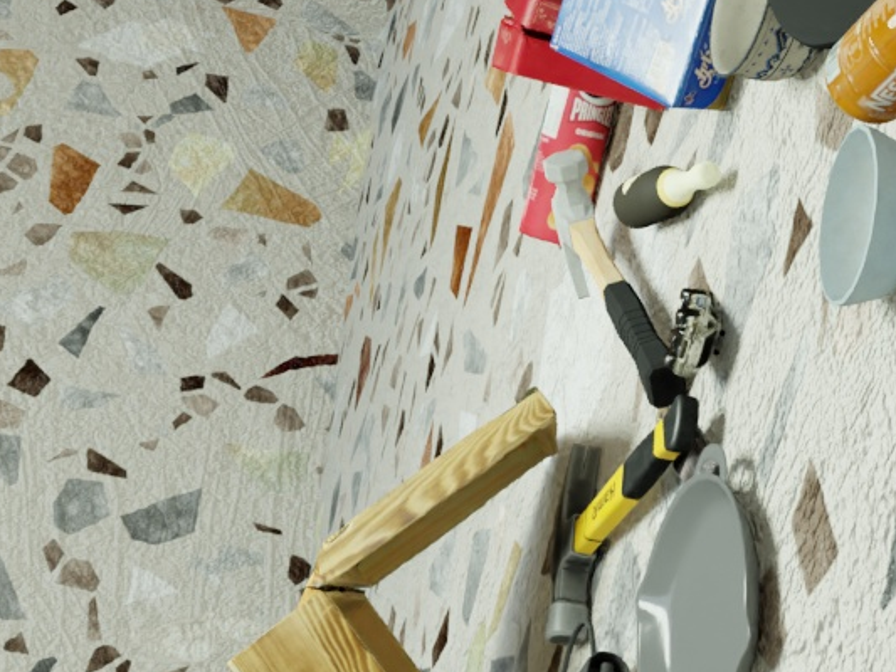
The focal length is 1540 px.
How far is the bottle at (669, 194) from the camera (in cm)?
127.7
